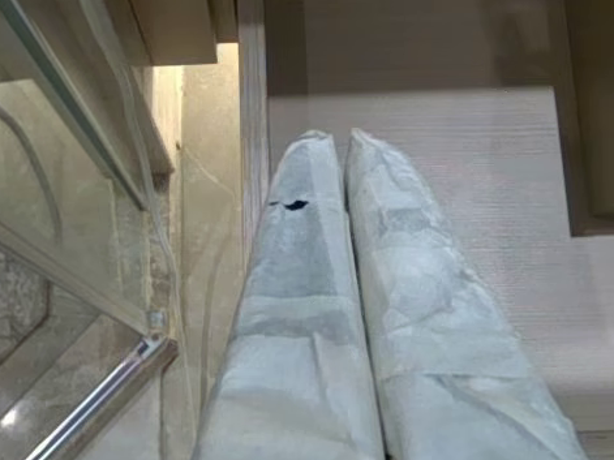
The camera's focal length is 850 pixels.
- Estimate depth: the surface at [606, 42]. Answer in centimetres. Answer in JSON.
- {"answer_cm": 62.4}
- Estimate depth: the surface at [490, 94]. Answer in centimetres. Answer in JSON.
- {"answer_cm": 69.1}
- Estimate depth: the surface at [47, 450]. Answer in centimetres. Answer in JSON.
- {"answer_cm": 83.1}
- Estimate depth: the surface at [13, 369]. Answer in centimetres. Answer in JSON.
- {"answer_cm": 86.6}
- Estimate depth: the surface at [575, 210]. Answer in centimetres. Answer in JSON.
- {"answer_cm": 67.4}
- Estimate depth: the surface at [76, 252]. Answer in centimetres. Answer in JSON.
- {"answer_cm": 57.1}
